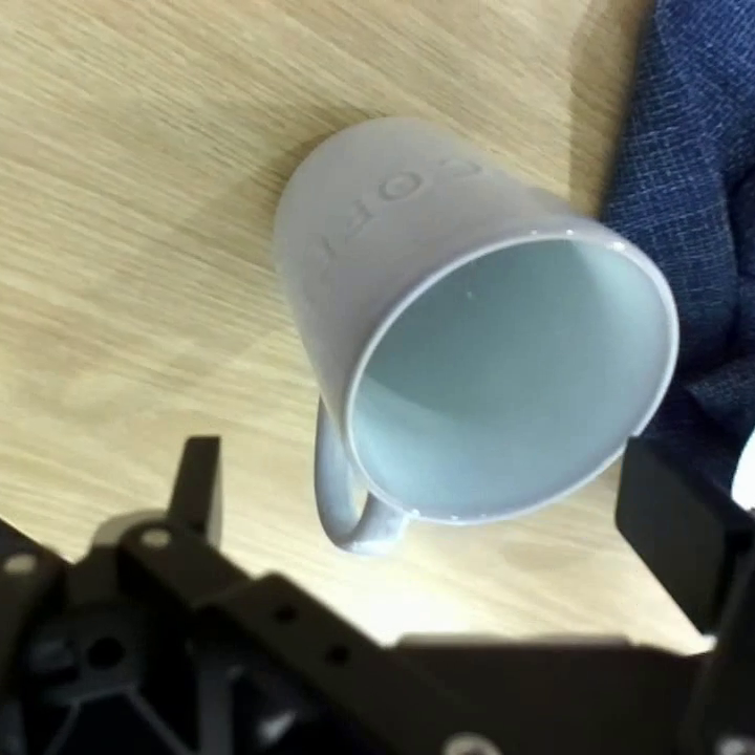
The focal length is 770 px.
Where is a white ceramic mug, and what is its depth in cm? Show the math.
Location: (549, 313)
Edge pixels: (448, 131), (515, 514)
Apparent size = √((515 - 448)² + (514 - 131)²) = 389 px
Actual size ≈ 12.4 cm
Depth = focal length · actual size / apparent size = 770 · 12.4 / 389 = 24.5 cm
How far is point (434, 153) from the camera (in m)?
0.234
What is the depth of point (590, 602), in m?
0.459
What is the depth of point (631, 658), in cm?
9.4
